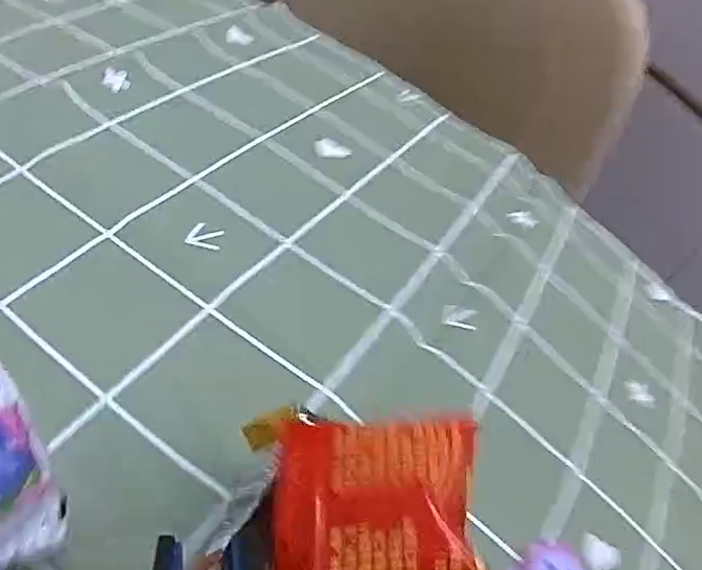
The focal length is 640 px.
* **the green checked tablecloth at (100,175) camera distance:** 23.5 centimeters
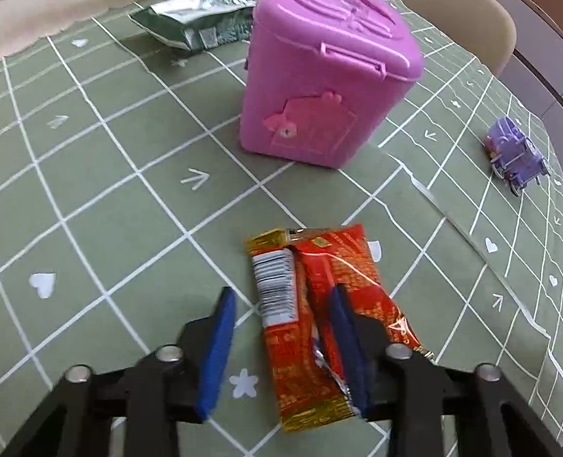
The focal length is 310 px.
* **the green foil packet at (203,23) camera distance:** 19.0 centimeters
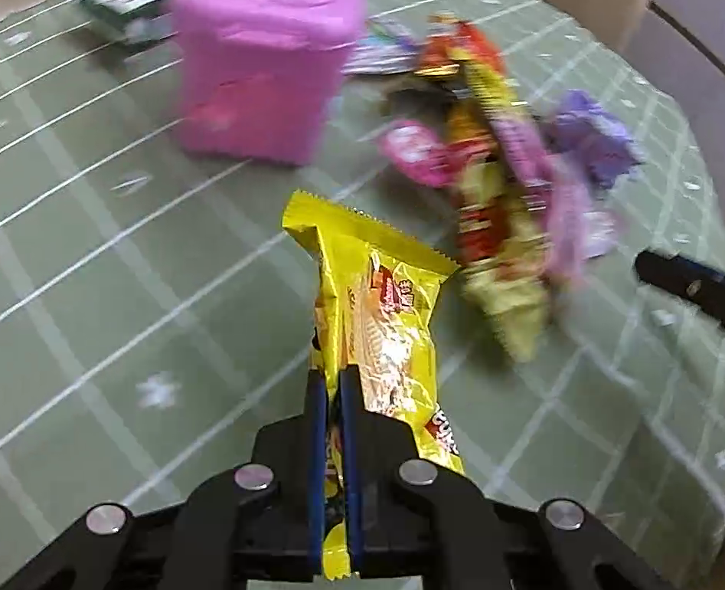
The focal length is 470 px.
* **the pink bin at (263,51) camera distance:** 16.4 centimeters
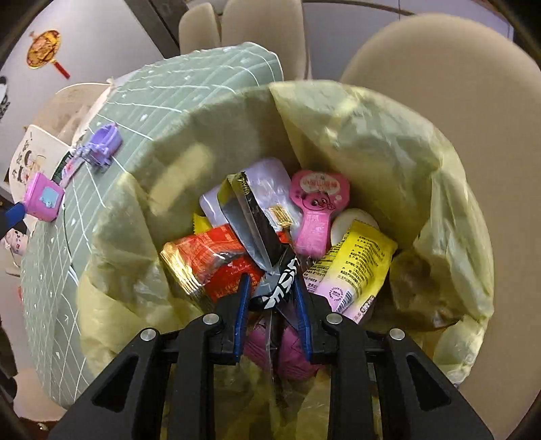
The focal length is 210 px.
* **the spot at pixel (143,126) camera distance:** 23.2 centimeters
